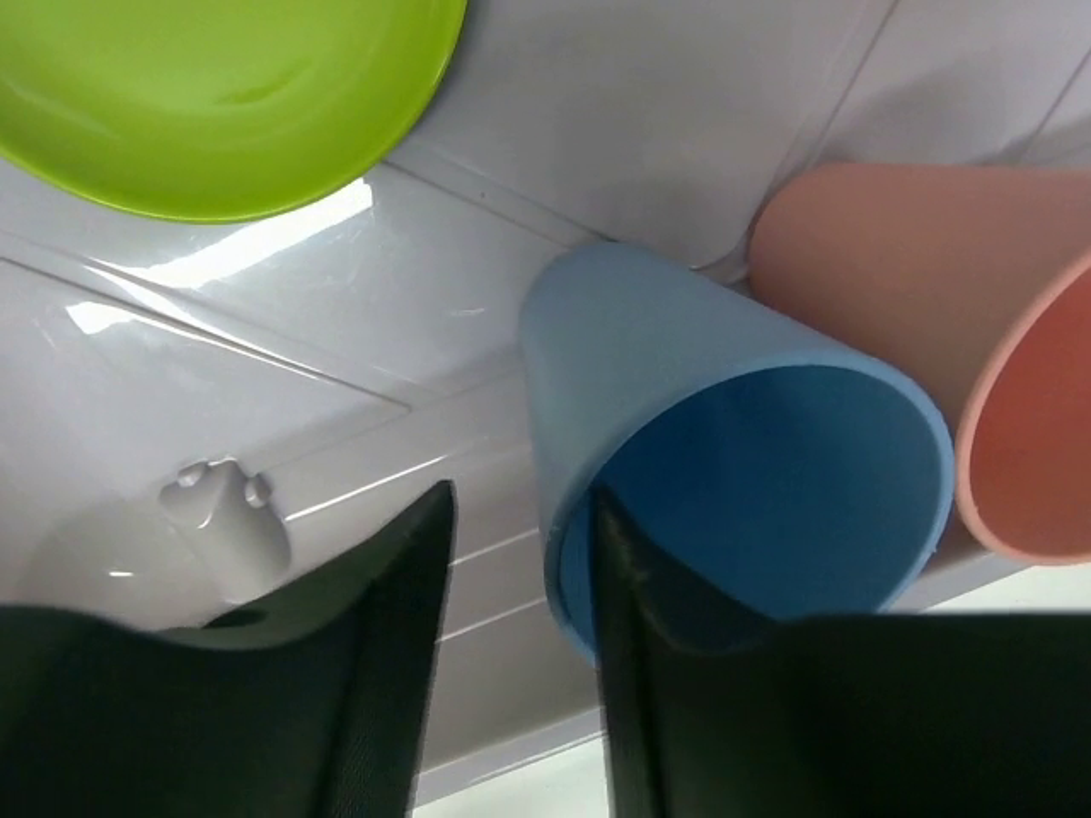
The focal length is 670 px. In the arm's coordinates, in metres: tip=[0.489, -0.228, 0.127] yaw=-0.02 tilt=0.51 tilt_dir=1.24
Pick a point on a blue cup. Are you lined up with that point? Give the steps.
Blue cup: pixel (778, 459)
Spot straight below the gripper: (518, 490)
Offset right in the image ~ 0.078 m
Offset up in the image ~ -0.012 m (measured parallel to the ground, though from here the point appears above the landing spot)
Image right, in the arm's axes = (cos(yaw), sin(yaw)) = (cos(-0.02), sin(-0.02)) = (1.000, -0.020)
Image up, in the arm's axes = (-sin(yaw), cos(yaw)) = (0.020, 1.000)
Move = offset right * image right + offset up * image up = 0.078 * (1.000, -0.020) + (-0.012) * (0.020, 1.000) = (0.078, -0.014) m
Goal = tip + move = (0.489, -0.228) + (0.078, -0.014) = (0.567, -0.242) m
Length of the move = sqrt(0.078**2 + (-0.014)**2) = 0.079 m
Lined up (within 0.02 m)? 0.079 >= 0.02, so no
